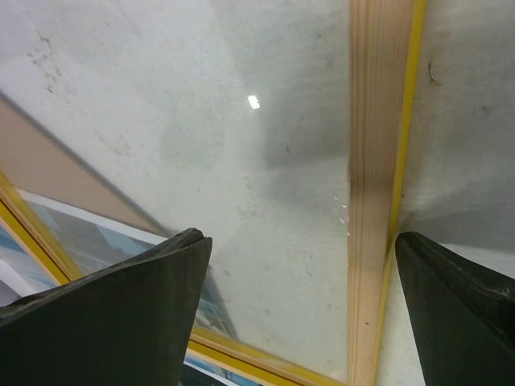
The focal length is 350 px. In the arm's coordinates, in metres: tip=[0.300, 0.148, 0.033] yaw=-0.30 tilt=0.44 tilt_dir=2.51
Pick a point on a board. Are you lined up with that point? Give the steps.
Board: pixel (18, 137)
Spot straight below the gripper: (319, 204)
Gap right in the picture ≈ -0.217 m
Gap up in the picture ≈ -0.016 m, after correcting for the viewing angle (in raw pixels, the point is above the landing spot)
Picture right, in the arm's axes = (cos(yaw), sin(yaw)) = (cos(-0.30), sin(-0.30)) = (0.955, -0.296)
Picture up, in the arm's axes = (-sin(yaw), cos(yaw)) = (0.296, 0.955)
Move = gap right * picture right + gap up * picture up = -0.217 * (0.955, -0.296) + (-0.016) * (0.296, 0.955) = (-0.212, 0.049) m
Goal = tip + move = (0.300, 0.148) + (-0.212, 0.049) = (0.088, 0.197) m
Distance to move = sqrt((-0.212)^2 + 0.049^2) = 0.218 m
Lined up (within 0.02 m)? 0.218 >= 0.02, so no
